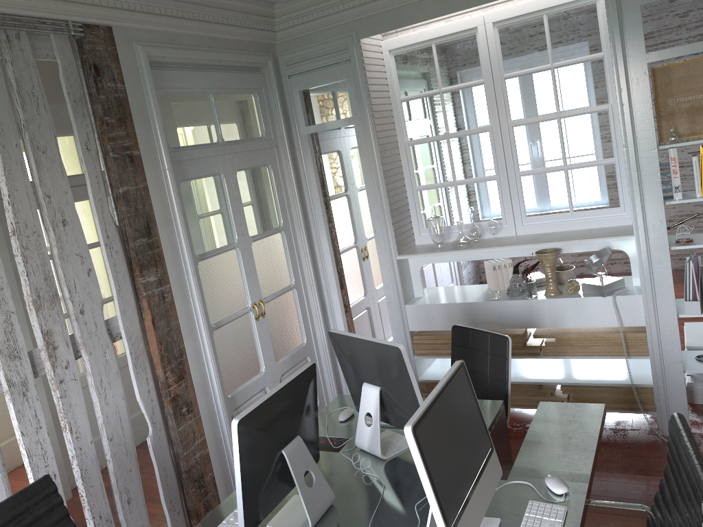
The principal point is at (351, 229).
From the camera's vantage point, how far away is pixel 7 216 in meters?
2.51

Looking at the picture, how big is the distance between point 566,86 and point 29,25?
2.95 metres

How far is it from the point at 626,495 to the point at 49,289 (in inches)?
116

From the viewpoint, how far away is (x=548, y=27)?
148 inches

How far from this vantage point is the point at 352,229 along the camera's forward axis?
509 centimetres

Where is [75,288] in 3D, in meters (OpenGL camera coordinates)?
(-1.24, -0.27, -2.74)

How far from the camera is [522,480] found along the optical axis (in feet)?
6.97

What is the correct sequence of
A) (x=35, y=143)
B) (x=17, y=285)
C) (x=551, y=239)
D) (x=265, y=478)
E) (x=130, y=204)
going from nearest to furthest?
(x=265, y=478)
(x=35, y=143)
(x=130, y=204)
(x=551, y=239)
(x=17, y=285)

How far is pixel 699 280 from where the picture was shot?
349cm

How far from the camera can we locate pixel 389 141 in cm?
420

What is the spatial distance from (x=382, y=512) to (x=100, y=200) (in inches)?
74.7

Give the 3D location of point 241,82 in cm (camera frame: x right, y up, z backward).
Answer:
(-71, 96, -393)

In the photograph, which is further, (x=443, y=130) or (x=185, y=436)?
(x=443, y=130)

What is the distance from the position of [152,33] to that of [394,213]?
1879 millimetres

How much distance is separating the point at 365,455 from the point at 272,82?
2616 mm

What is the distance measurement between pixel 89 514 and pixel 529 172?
3105 millimetres

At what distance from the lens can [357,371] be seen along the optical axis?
255cm

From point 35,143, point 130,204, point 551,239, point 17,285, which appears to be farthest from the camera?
point 17,285

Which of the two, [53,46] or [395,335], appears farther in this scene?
[395,335]

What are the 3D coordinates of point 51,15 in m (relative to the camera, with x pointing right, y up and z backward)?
(-1.32, 0.95, -2.68)

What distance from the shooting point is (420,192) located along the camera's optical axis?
171 inches

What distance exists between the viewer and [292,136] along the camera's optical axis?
4.32 m
